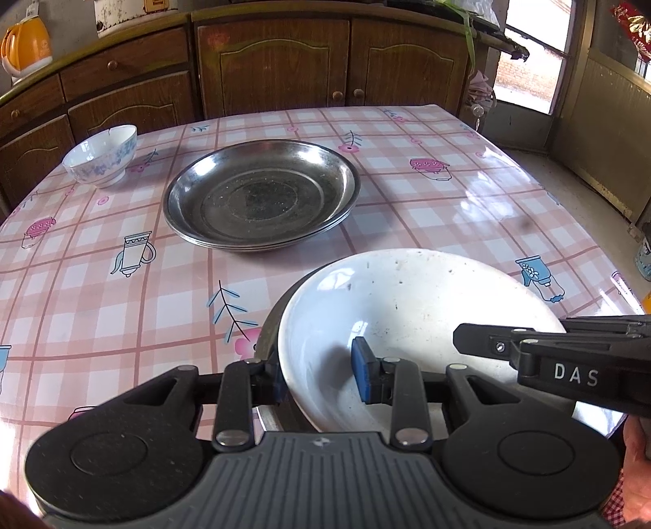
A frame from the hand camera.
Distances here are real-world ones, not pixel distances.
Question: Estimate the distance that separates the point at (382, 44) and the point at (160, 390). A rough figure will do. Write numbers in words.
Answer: Eighty-five centimetres.

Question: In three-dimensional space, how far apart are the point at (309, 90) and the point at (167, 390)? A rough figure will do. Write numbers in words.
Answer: Seventy-nine centimetres.

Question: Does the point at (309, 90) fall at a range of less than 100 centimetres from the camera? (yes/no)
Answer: Yes.

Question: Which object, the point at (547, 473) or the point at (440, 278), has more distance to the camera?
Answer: The point at (440, 278).

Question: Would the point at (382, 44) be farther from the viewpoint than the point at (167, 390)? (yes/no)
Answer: Yes.

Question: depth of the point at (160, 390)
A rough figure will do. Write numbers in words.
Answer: Eight centimetres.

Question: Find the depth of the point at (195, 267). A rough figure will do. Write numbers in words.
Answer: Twenty-seven centimetres.

